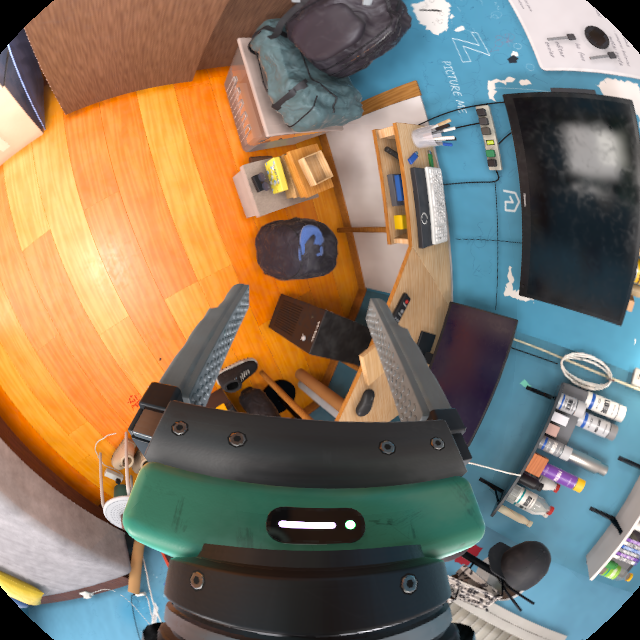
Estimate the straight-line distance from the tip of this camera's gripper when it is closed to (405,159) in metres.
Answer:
0.818

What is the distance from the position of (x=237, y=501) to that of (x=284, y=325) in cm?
120.9

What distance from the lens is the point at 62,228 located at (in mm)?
609

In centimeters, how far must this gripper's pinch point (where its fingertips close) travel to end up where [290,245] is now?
80.7

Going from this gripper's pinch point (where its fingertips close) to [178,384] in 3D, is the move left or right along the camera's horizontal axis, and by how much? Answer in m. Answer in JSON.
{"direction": "left", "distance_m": 0.042}

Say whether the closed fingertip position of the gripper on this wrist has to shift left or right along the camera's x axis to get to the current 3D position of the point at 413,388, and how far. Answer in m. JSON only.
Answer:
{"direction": "right", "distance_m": 0.044}

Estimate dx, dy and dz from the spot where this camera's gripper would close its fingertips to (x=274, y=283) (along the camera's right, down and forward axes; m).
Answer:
(-0.237, -0.184, 1.155)

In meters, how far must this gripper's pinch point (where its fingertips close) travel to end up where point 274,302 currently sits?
1.212

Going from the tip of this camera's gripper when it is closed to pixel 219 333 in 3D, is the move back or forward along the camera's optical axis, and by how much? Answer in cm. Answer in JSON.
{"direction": "back", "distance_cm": 6.0}

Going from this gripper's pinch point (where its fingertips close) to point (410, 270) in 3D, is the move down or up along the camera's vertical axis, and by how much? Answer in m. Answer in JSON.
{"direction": "up", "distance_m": 0.166}

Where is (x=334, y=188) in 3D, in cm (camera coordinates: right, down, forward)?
(8.7, -79.1, 136.6)

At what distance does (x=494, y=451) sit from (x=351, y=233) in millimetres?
1416

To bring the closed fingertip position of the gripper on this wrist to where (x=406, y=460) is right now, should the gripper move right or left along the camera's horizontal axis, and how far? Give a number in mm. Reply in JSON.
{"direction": "right", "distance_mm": 29}

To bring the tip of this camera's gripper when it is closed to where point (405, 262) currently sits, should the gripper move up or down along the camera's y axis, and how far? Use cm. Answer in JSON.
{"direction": "up", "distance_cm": 18.9}

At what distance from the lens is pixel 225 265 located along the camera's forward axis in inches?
44.80

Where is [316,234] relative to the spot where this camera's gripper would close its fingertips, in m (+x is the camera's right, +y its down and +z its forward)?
(-0.006, -0.304, 0.722)

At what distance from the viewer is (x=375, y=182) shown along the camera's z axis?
3.671 feet

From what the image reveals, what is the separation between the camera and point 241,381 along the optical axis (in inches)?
47.32

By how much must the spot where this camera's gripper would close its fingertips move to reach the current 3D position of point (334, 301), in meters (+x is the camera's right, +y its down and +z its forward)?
(0.100, -0.107, 1.436)

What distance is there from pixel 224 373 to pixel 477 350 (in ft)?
3.909
